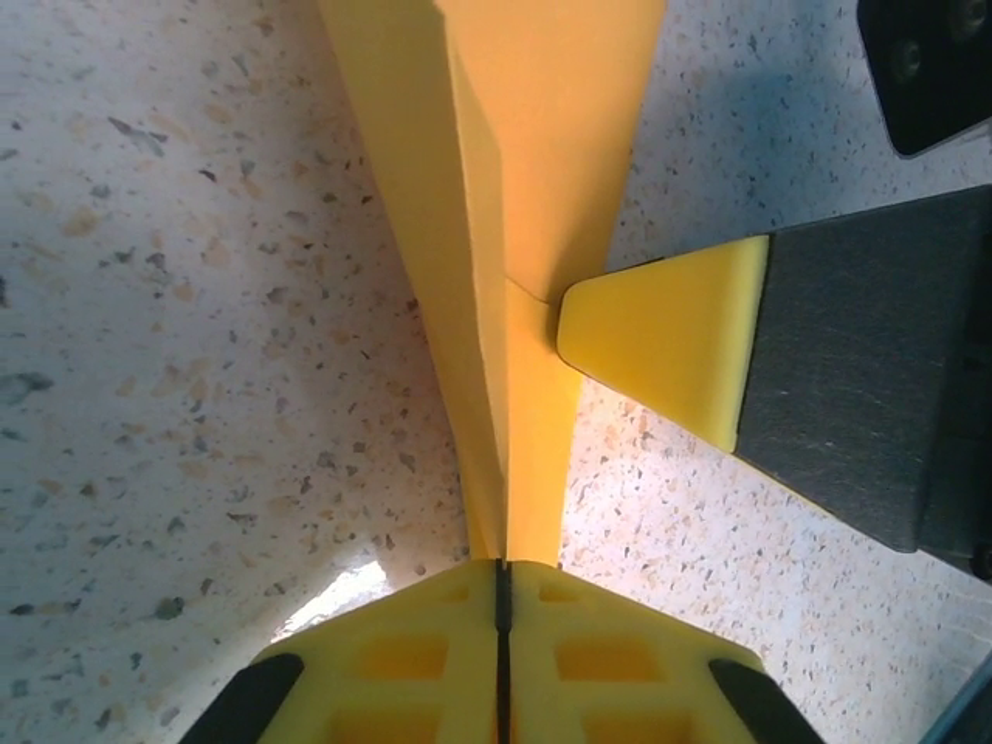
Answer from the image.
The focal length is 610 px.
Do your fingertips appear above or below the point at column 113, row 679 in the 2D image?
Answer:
above
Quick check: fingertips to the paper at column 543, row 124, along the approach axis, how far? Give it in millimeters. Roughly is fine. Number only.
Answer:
58
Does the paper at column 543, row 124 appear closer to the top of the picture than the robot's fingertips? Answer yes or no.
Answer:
yes
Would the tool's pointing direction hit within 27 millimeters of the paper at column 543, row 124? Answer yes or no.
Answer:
no
